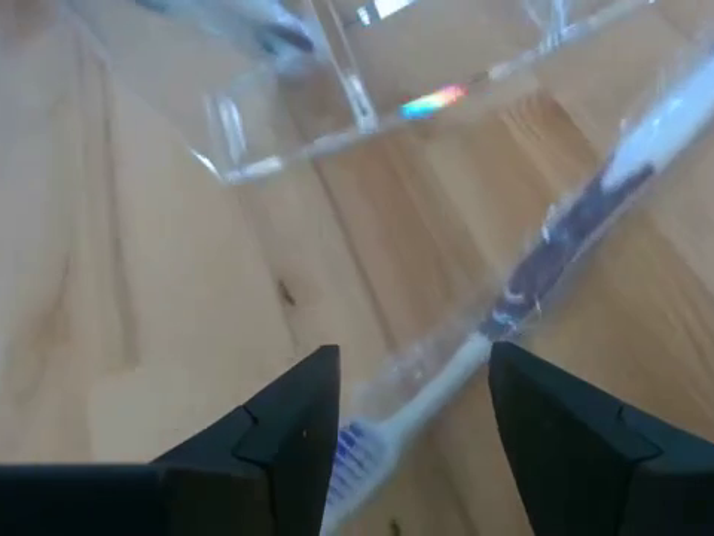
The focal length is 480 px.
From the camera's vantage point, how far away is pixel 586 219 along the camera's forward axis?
0.13 meters

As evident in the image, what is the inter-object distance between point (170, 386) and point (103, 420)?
24 millimetres

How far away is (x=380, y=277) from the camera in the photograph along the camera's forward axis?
0.14 meters

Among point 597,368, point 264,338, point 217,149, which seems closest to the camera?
point 597,368

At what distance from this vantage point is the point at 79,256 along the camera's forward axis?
0.18 meters

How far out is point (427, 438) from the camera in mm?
119

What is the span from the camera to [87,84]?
0.23m

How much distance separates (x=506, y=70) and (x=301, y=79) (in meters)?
0.08

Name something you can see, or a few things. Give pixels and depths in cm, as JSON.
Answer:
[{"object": "wrapped toothbrush", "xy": [597, 209], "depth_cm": 13.0}]

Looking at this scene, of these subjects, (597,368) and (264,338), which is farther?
(264,338)

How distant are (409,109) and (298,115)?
0.04m

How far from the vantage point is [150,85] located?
0.714 feet

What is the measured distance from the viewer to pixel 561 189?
0.14 m

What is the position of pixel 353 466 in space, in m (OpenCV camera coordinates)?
(-0.001, 0.050, 0.120)

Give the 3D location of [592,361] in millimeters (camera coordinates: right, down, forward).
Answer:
(58, 23, 115)

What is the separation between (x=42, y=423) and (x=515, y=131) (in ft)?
0.58

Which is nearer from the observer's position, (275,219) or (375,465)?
(375,465)

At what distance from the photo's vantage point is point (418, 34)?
18.0cm
